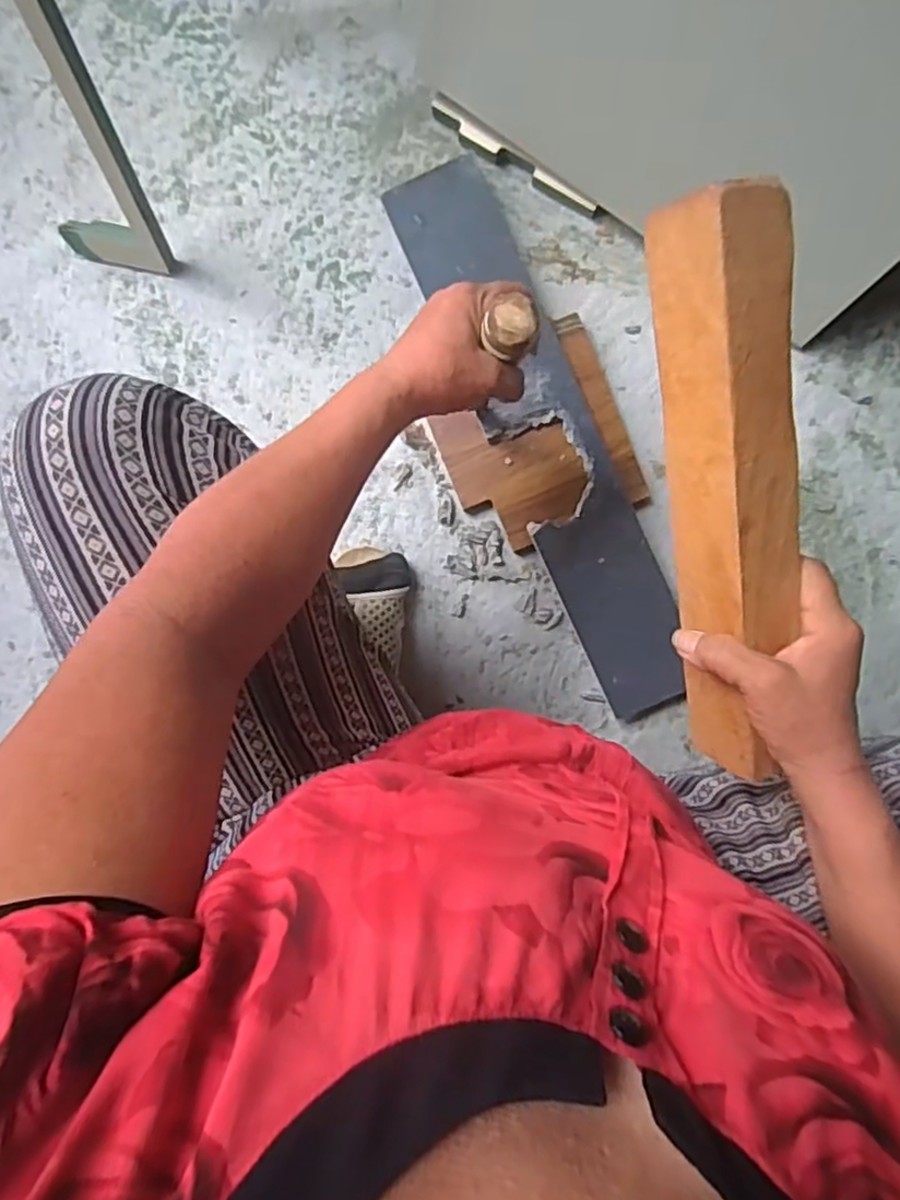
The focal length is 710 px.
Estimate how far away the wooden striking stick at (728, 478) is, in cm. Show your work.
Edges: (717, 184), (728, 773)
Real size ≈ 31.8 cm
Apparent size = √((728 - 717)² + (773 - 184)²) = 589 px
Depth = focal length · real size / apparent size = 710 · 31.8 / 589 = 38.3 cm
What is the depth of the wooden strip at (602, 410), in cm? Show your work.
Edges: (565, 316), (646, 504)
Real size ≈ 19.4 cm
Apparent size = √((646 - 565)² + (504 - 316)²) = 205 px
Depth = focal length · real size / apparent size = 710 · 19.4 / 205 = 67.2 cm
